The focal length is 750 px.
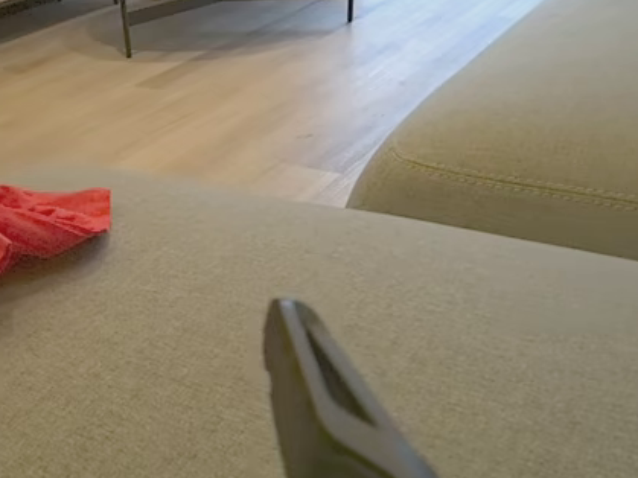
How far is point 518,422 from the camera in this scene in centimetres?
29.8

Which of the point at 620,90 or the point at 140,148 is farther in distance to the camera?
the point at 140,148

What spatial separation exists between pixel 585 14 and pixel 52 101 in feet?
4.365

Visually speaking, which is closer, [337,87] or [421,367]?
[421,367]

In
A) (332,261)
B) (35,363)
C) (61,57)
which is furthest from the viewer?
(61,57)

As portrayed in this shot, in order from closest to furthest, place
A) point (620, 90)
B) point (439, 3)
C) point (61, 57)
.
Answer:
point (620, 90) < point (61, 57) < point (439, 3)

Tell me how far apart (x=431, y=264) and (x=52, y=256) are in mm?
204

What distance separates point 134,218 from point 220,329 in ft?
0.479

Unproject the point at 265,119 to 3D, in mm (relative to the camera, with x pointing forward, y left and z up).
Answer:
(1719, 119, 267)

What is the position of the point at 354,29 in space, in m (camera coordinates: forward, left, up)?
(2.383, -0.095, 0.626)

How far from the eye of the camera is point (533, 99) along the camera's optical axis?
69.0 cm

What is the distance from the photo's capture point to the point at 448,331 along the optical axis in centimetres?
35.0

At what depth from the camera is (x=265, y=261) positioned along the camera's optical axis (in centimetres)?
40.7

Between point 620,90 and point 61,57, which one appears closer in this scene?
point 620,90

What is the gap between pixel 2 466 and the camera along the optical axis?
264 mm

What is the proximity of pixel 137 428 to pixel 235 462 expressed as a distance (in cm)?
4.1

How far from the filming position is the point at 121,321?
0.349 m

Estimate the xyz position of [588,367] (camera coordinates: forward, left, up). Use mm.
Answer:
(331, -102, -51)

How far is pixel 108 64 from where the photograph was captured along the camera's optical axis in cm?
215.7

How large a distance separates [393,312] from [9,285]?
7.71 inches

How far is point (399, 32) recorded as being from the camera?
232.4 cm

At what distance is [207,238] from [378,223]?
10.0cm

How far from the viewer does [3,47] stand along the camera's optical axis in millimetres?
2382
